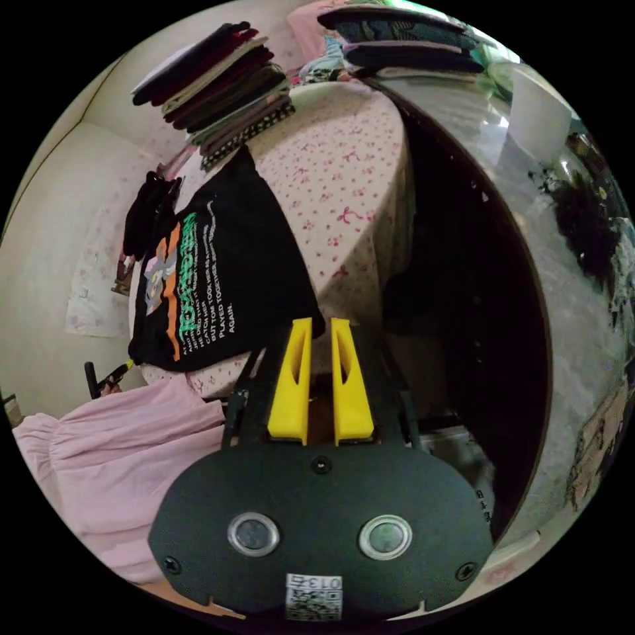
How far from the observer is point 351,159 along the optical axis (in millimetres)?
238

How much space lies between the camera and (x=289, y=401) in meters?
0.07

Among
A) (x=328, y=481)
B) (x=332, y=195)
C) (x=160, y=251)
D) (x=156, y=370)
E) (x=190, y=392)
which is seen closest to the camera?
(x=328, y=481)

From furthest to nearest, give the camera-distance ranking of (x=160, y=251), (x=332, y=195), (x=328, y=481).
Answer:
(x=160, y=251) → (x=332, y=195) → (x=328, y=481)

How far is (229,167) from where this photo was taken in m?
0.38

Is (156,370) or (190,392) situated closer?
(190,392)

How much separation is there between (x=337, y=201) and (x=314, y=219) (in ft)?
0.14

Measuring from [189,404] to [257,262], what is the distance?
316 mm

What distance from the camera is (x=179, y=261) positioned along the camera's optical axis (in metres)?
0.41

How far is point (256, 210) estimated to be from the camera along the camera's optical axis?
303mm

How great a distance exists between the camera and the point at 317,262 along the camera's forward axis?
0.24m

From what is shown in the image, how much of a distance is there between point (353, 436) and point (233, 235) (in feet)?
1.24

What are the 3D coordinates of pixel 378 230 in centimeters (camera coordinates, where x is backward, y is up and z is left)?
(-22.7, 12.4, -8.3)

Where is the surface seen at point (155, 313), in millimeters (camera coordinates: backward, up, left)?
(-441, 25, 502)

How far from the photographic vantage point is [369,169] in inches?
8.80

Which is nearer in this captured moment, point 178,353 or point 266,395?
point 266,395

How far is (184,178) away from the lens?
0.60m

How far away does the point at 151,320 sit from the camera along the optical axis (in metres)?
0.45

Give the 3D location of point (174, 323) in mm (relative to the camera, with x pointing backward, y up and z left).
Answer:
(-374, -5, 351)

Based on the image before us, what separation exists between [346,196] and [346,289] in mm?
139

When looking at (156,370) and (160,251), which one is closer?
(156,370)

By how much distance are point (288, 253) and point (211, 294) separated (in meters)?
0.18

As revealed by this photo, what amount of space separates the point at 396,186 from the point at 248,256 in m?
0.26
